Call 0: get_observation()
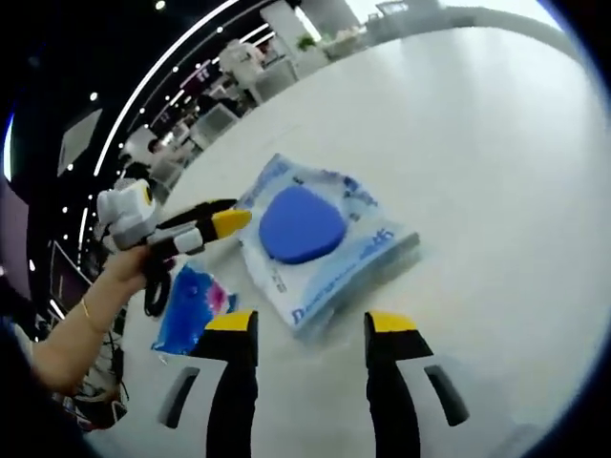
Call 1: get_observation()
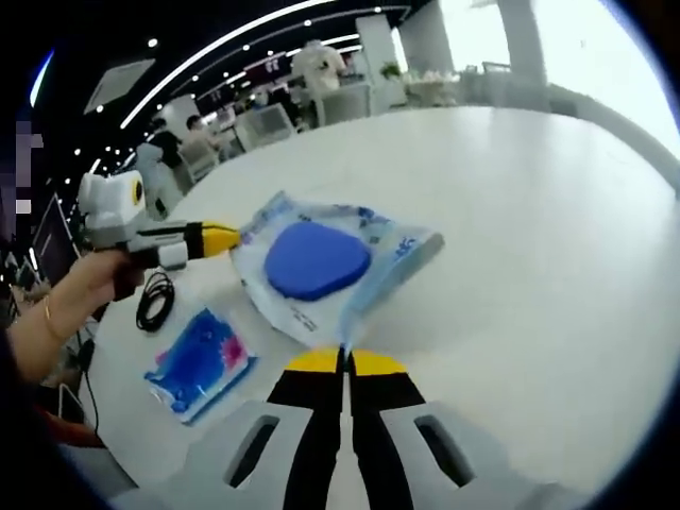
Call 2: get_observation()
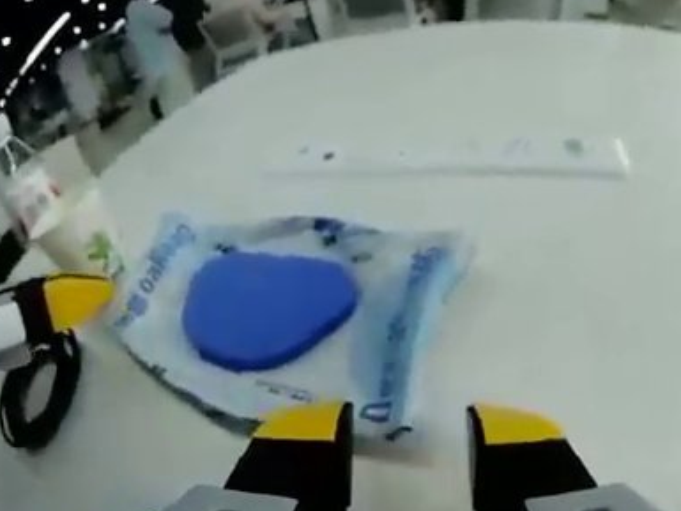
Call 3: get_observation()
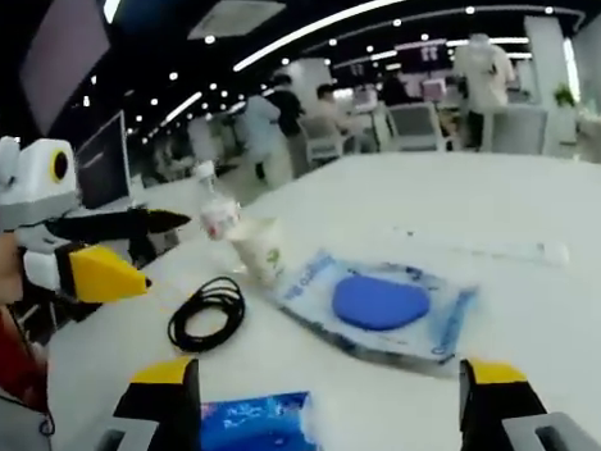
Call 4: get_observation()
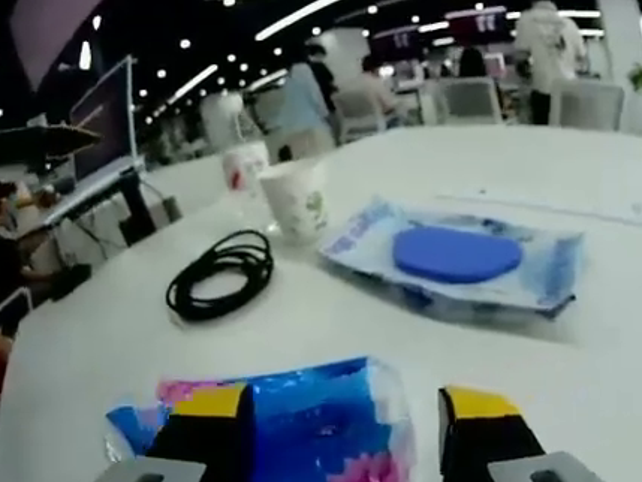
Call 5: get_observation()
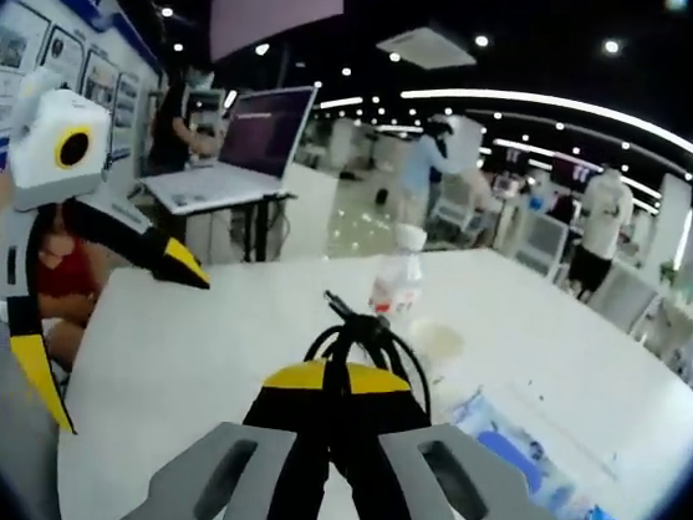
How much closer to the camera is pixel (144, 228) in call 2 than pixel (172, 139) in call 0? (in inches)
90.3 inches
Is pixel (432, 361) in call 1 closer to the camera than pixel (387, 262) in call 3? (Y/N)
Y
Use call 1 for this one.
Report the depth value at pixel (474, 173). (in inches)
12.9 inches
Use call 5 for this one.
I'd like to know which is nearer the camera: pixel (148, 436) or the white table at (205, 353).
Pixel (148, 436)
